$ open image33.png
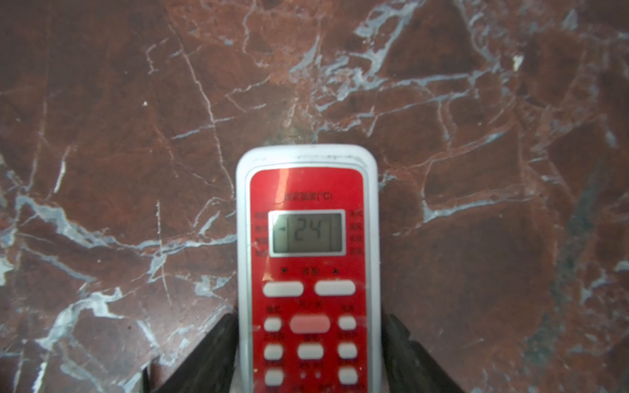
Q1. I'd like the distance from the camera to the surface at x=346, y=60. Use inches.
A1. around 3.9 inches

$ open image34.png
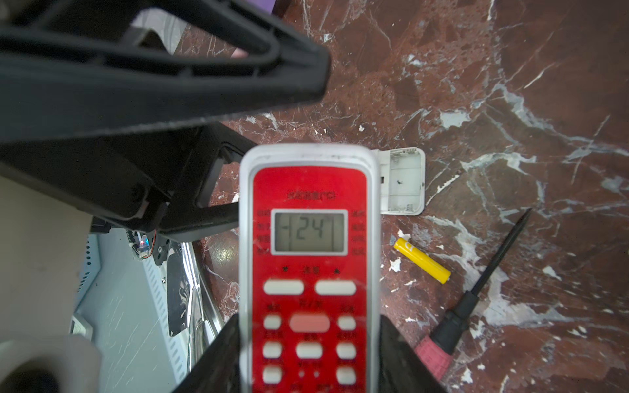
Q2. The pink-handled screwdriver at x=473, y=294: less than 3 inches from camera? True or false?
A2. false

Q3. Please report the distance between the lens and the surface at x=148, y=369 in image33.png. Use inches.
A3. around 3.9 inches

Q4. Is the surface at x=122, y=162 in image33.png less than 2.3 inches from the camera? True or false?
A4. false

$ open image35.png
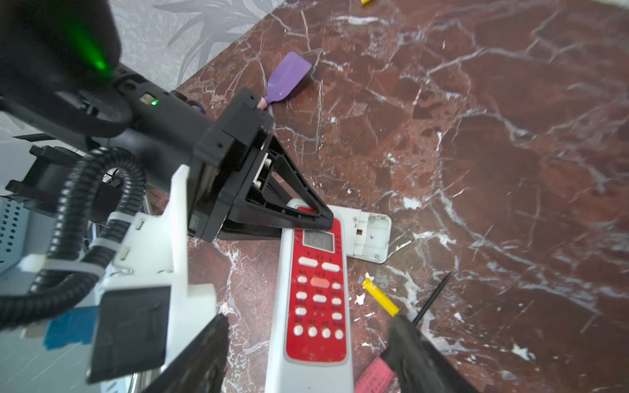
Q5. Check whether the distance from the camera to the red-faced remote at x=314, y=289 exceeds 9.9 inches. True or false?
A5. false

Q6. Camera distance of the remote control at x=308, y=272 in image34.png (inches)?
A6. around 3.2 inches

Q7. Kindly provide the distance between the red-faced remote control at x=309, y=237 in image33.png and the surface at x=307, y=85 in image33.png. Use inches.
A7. around 2.5 inches

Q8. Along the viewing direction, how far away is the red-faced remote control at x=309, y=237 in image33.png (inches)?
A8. around 3.2 inches

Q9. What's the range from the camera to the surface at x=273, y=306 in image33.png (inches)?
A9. around 3.2 inches

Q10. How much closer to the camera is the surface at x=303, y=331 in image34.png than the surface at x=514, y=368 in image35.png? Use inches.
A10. 4.4 inches

